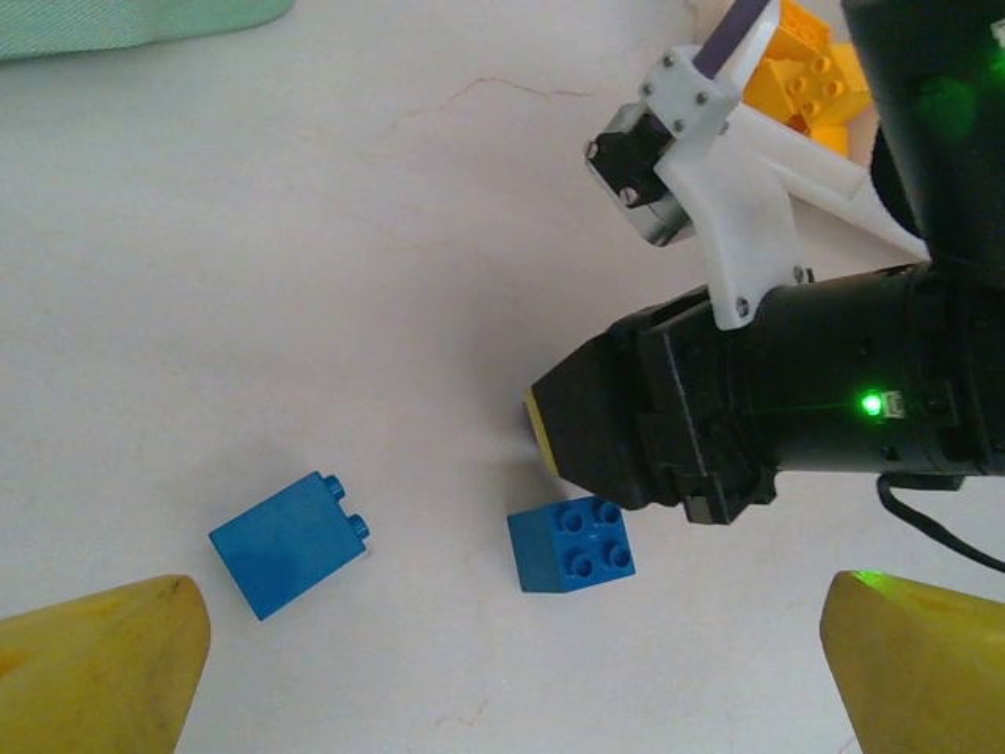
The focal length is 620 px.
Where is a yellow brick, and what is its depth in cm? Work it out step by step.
Pixel: (828, 93)
Opposite edges: (812, 59), (850, 118)
Size in the image = sqrt((850 - 812)^2 + (118 - 59)^2) = 70 px
Real size: about 4.2 cm
Distance = focal length * real size / size in the image = 620 * 4.2 / 70 = 37.2 cm
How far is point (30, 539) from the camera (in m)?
0.20
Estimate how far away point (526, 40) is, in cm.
34.7
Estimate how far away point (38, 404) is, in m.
0.21
